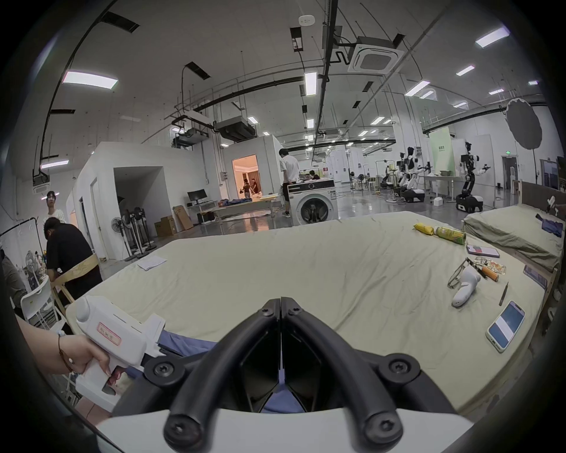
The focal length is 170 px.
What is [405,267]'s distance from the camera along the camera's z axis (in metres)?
0.44

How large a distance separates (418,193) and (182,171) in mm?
7664

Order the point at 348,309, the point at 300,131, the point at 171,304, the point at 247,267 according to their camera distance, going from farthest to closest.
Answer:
the point at 300,131 > the point at 247,267 > the point at 171,304 > the point at 348,309

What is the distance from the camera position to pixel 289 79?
3.35m

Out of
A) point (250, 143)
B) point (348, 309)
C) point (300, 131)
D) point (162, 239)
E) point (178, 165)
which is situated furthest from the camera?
point (300, 131)

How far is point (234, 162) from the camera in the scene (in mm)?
6828

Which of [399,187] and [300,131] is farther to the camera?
[300,131]

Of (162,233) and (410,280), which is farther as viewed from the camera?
(162,233)

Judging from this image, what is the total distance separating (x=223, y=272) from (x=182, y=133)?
672.7cm

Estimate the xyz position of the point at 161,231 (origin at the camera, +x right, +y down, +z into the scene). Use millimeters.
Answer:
(-4100, 170, 4680)

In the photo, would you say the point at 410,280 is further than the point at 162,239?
No

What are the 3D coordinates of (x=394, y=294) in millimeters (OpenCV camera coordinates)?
(284, 173, 347)

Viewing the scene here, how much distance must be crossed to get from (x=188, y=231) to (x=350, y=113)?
30.891ft

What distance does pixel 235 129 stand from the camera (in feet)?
17.11

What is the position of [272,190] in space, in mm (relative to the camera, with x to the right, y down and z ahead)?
(-435, -1482, 6802)

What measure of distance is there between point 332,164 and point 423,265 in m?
7.77

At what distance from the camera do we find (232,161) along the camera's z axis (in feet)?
21.84

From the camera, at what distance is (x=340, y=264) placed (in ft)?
1.83

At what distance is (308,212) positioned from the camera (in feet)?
7.08

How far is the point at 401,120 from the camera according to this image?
466.9cm

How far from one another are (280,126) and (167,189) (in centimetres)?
656.1

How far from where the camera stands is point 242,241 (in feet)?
3.29

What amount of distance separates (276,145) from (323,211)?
18.810ft
